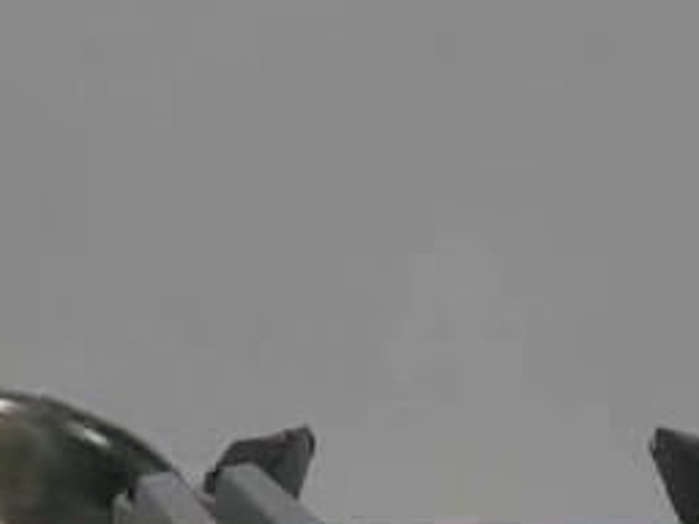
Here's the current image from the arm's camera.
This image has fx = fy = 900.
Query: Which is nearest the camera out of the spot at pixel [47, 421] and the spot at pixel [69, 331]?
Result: The spot at pixel [47, 421].
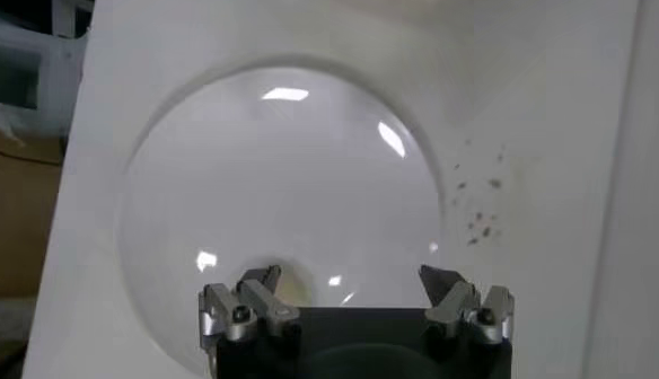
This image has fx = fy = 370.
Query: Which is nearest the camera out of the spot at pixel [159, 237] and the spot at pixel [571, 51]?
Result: The spot at pixel [159, 237].
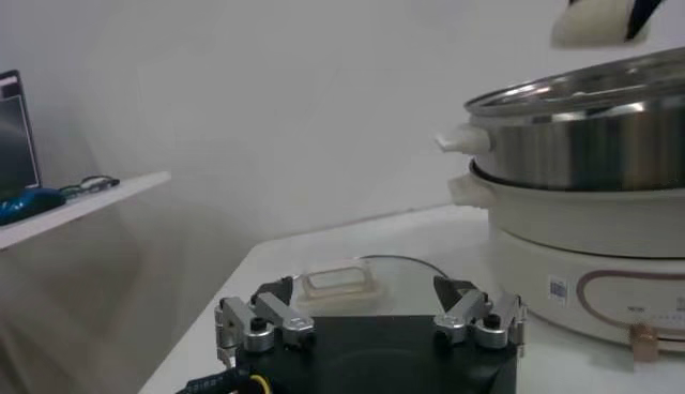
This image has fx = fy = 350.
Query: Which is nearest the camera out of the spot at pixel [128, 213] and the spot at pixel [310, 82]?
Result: The spot at pixel [310, 82].
